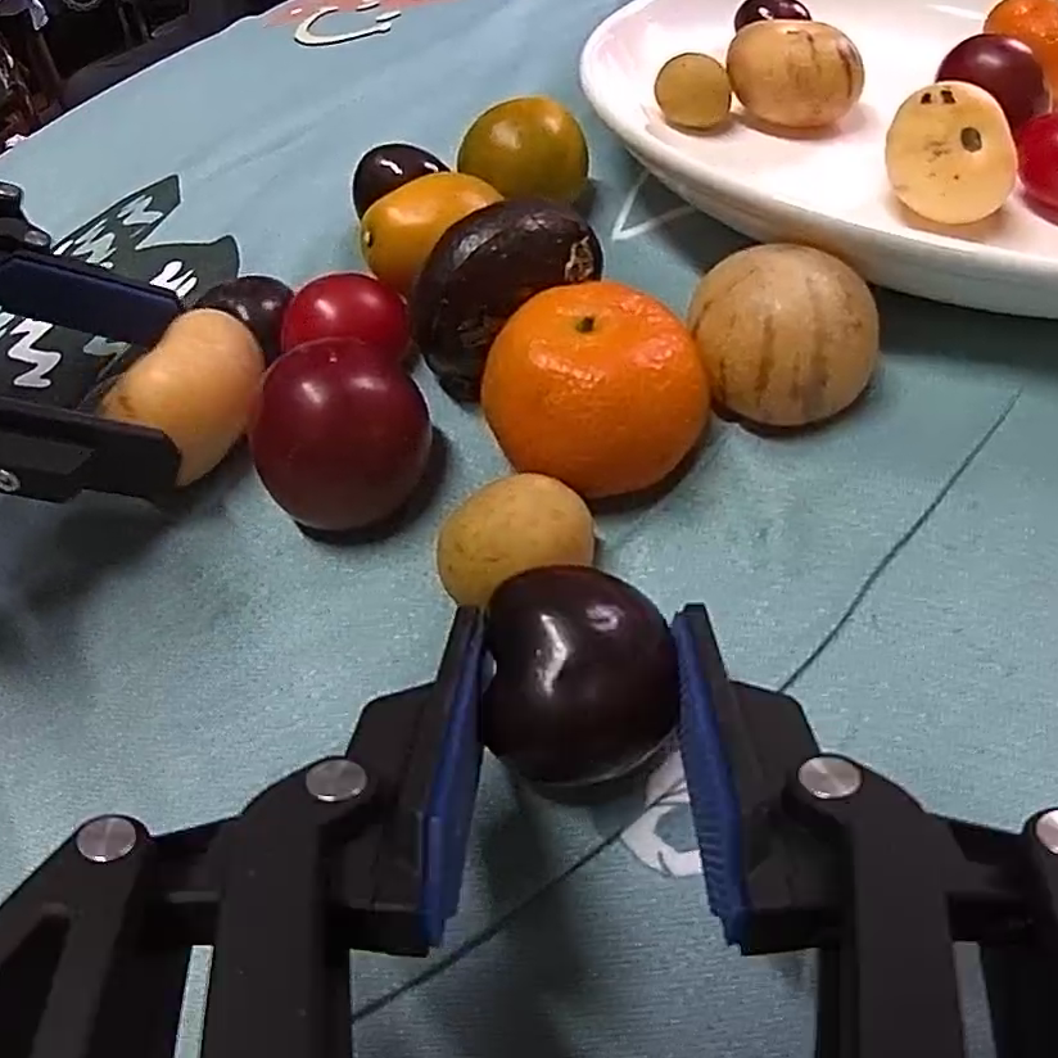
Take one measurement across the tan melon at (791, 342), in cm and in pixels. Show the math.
Actual size ≈ 3.9 cm
Opposite edges: (758, 245), (818, 421)
Size in pixels = √((818 − 758)² + (421 − 245)²) = 186 px
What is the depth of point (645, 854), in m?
0.112
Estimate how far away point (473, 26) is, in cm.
35.9
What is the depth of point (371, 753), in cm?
8.6
